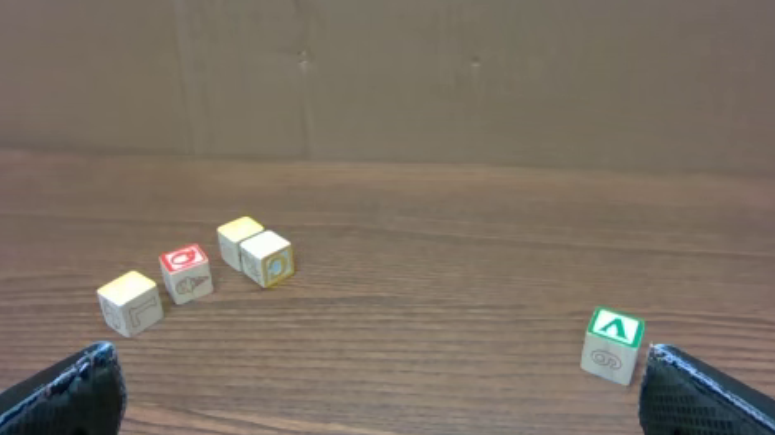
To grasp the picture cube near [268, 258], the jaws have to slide left.
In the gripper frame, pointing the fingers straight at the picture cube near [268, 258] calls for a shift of 0.09 m left and 0.16 m down.
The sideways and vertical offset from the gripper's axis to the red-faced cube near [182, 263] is 0.15 m left and 0.16 m down.
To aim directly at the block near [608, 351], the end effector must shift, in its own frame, down.
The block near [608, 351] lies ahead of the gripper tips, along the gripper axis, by 0.18 m.
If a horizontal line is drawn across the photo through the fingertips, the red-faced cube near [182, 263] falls above it.
